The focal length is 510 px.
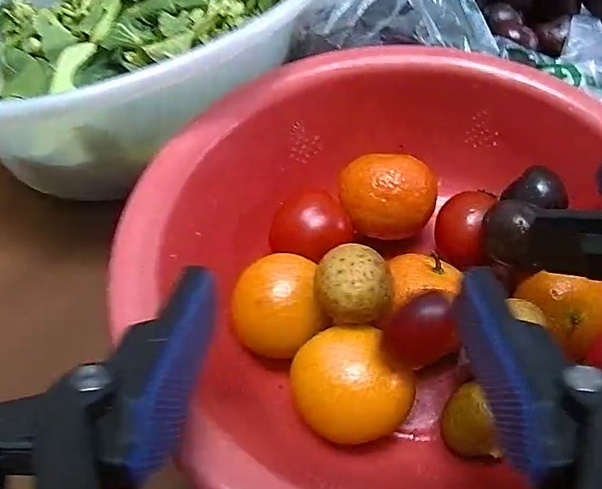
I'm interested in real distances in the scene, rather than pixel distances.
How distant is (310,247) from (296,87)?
0.211 ft

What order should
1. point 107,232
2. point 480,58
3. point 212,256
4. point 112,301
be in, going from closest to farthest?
point 112,301 < point 212,256 < point 480,58 < point 107,232

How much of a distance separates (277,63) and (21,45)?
16.3cm

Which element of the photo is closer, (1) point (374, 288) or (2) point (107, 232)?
(1) point (374, 288)

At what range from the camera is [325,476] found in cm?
13.0

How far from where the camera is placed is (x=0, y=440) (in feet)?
0.237

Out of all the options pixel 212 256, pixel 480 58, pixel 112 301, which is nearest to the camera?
pixel 112 301

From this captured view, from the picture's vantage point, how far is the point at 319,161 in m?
0.207

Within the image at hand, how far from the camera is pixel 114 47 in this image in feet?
0.701

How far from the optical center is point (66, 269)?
0.214 m

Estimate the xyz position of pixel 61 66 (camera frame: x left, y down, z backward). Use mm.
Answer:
(117, -80, -213)

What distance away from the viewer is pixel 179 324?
3.91 inches

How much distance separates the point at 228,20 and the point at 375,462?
8.27 inches

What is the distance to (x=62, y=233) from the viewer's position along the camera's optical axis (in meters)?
0.226

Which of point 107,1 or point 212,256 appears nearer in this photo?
point 212,256

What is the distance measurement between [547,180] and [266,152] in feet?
0.365

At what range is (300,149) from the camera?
201mm

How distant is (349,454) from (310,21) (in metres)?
0.195

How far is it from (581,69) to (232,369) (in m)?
0.208

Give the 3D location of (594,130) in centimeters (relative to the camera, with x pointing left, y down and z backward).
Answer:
(-11.5, -4.1, -17.2)

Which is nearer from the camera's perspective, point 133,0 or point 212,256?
point 212,256

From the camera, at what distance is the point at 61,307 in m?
0.202

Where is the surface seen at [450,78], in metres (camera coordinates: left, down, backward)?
(-0.063, -0.068, -0.197)
